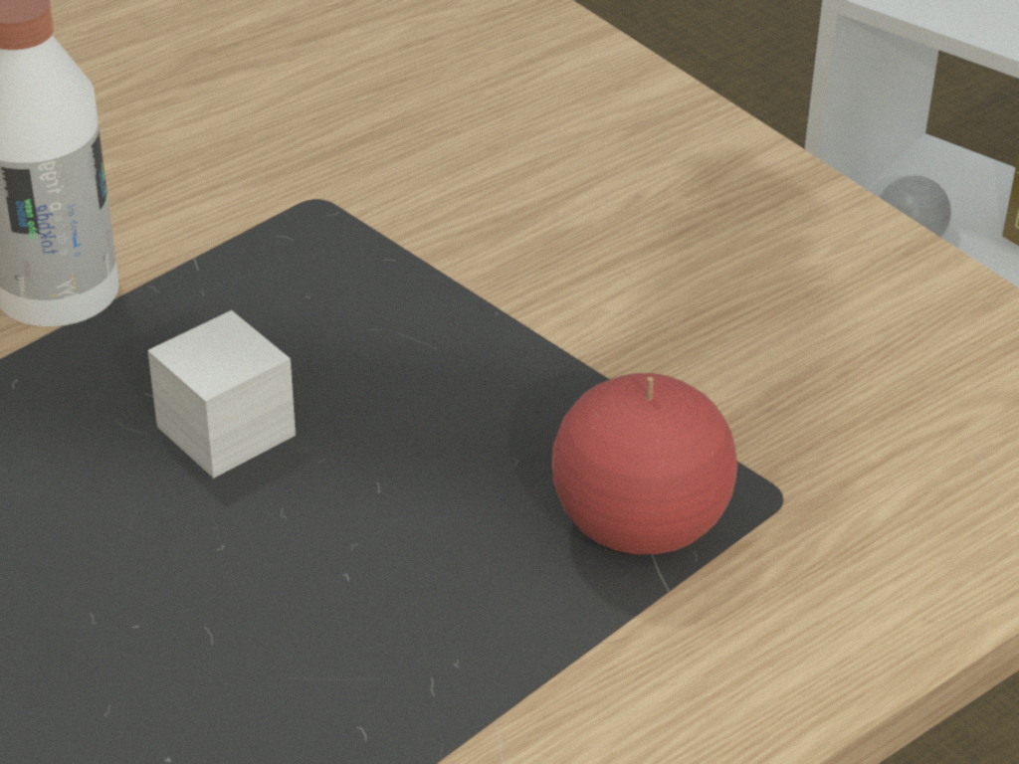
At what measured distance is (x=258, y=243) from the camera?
1.04 metres

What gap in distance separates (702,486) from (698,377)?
13.3cm

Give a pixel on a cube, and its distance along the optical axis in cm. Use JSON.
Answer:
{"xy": [222, 393], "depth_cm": 89.1}

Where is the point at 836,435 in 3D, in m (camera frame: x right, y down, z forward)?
(0.141, 0.023, 0.940)

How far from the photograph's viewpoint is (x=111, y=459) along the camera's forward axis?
0.92 meters

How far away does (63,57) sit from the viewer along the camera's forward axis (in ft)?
3.05

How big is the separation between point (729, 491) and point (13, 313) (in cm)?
34.8

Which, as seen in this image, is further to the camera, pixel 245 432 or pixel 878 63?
pixel 878 63

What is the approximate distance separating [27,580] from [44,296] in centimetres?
16.4

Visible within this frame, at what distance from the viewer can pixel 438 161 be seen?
1096 millimetres

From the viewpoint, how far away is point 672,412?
2.777 feet

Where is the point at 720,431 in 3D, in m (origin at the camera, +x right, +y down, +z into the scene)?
(0.083, 0.019, 0.855)

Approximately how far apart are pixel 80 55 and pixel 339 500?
1.260ft

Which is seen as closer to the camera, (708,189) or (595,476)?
(595,476)

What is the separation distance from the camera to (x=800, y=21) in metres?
2.55

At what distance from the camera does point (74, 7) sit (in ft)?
3.96

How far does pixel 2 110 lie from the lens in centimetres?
92.1

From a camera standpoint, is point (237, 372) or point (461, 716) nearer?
point (461, 716)
